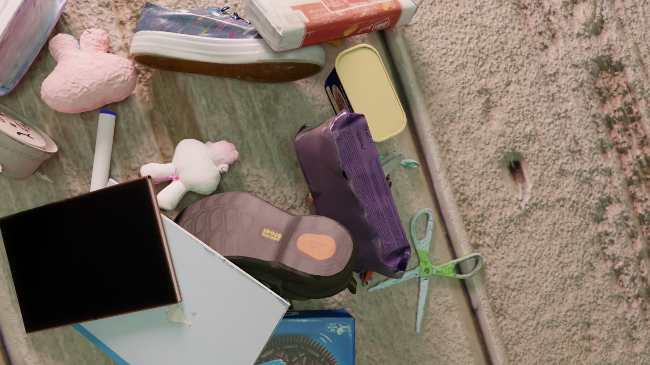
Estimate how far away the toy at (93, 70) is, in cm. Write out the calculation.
Endpoints: (41, 83), (136, 82)
Actual size ≈ 11.4 cm
Size in pixels = √((136 - 41)² + (83 - 82)²) = 95 px
Focal length ≈ 470 px
Distance from the camera = focal length × actual size / size in pixels = 470 × 11.4 / 95 = 56.4 cm
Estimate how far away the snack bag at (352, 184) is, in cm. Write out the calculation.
Endpoints: (337, 115), (396, 278)
Actual size ≈ 20.9 cm
Size in pixels = √((396 - 337)² + (278 - 115)²) = 173 px
Distance from the camera = focal length × actual size / size in pixels = 470 × 20.9 / 173 = 56.8 cm
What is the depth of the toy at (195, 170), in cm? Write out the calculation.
Endpoints: (157, 199), (237, 150)
Actual size ≈ 11.7 cm
Size in pixels = √((237 - 157)² + (199 - 150)²) = 94 px
Distance from the camera = focal length × actual size / size in pixels = 470 × 11.7 / 94 = 58.5 cm
